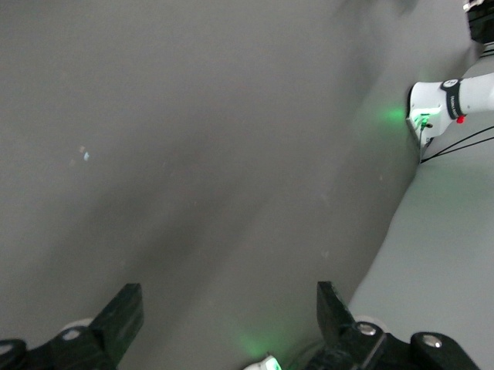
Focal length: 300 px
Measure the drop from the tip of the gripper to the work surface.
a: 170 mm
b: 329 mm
b
